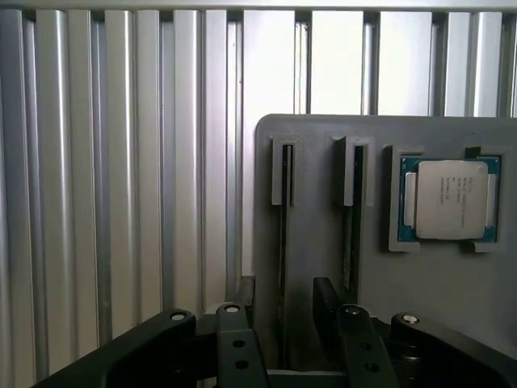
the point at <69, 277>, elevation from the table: 0.0 cm
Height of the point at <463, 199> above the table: 2.2 cm
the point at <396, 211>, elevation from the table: 1.9 cm
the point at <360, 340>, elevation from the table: 10.5 cm
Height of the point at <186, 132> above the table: 0.0 cm
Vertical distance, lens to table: 19.0 cm
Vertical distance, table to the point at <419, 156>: 1.9 cm
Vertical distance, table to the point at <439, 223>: 2.2 cm
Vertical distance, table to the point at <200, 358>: 9.2 cm
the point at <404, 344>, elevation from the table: 9.5 cm
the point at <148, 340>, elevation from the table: 10.4 cm
